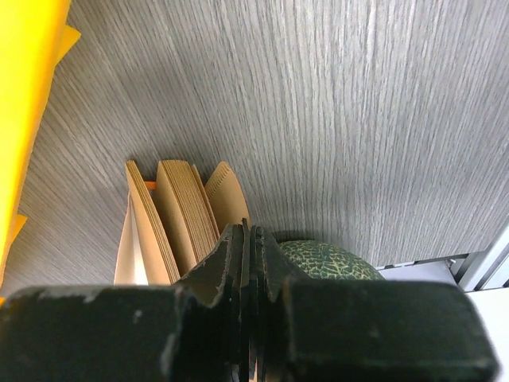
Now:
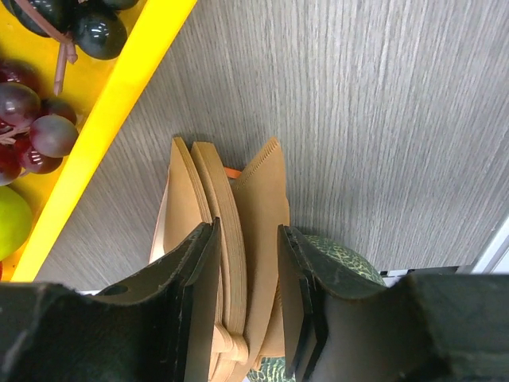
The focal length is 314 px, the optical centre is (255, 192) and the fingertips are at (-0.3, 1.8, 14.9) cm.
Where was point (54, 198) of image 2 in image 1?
out of view
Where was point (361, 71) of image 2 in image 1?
[344, 48]
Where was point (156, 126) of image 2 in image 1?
[103, 138]
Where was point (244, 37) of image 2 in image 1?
[189, 19]
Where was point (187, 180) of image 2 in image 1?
[143, 207]
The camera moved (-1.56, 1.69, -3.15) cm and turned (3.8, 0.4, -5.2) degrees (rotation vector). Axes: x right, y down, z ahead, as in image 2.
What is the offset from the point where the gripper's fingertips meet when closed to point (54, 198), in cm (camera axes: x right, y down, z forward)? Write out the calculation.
Match in image 1: out of view, so can't triangulate
Depth by eye ≈ 14.7 cm
Right of the camera = (x − centre x) × depth ÷ focal length = (54 − 255) × 14.7 ÷ 314 = -9.4 cm
Down from the camera = (y − centre y) × depth ÷ focal length = (198 − 192) × 14.7 ÷ 314 = 0.3 cm
From the fingertips = (right, down, depth) − fingertips = (-9.4, 0.3, 14.7) − (-0.3, 1.8, 14.9) = (-9.1, -1.5, -0.2) cm
Between the fingers? no
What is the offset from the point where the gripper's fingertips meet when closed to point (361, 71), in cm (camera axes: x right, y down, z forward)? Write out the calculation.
Match in image 1: (344, 48)
Lens distortion: small, but there's too little parallax to triangulate reliably
Depth by eye ≈ 17.0 cm
Right of the camera = (x − centre x) × depth ÷ focal length = (361 − 255) × 17.0 ÷ 314 = 5.7 cm
Down from the camera = (y − centre y) × depth ÷ focal length = (71 − 192) × 17.0 ÷ 314 = -6.6 cm
From the fingertips = (right, down, depth) − fingertips = (5.7, -6.6, 17.0) − (-0.3, 1.8, 14.9) = (6.0, -8.4, 2.1) cm
Between the fingers? no
